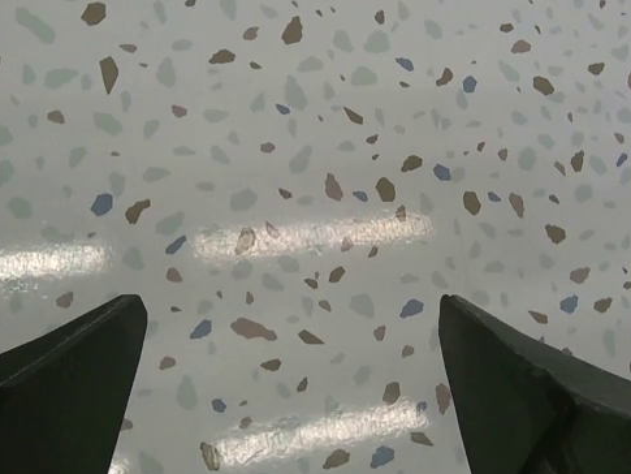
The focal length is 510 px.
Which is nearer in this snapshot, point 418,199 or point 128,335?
point 128,335

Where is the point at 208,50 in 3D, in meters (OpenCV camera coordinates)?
(-0.077, -0.134, 0.360)

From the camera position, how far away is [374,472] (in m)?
0.344

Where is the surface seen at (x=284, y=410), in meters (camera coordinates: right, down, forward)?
(-0.021, 0.114, 0.336)

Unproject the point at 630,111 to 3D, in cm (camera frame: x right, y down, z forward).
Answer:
(28.1, -11.2, 44.5)

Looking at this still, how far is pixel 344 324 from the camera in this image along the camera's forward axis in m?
0.354

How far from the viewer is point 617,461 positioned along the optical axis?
63 millimetres

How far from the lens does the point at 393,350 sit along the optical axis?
0.360 meters

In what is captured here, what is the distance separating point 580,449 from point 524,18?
446 mm

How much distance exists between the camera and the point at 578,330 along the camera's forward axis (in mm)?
398

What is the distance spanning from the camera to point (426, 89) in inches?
15.65

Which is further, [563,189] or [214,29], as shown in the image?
[563,189]

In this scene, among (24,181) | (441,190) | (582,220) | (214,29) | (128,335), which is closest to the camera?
(128,335)

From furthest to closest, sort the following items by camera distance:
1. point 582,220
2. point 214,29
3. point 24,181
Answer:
point 582,220
point 214,29
point 24,181

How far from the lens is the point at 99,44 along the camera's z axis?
1.123 feet

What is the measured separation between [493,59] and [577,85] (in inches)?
3.25

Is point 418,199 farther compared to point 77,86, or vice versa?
point 418,199

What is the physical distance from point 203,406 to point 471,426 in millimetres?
240

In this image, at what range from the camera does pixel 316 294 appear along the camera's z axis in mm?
353

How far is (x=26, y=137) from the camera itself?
1.059ft

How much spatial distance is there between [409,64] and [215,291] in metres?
0.230

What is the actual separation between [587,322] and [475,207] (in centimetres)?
12.9

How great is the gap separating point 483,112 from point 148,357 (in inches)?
12.25
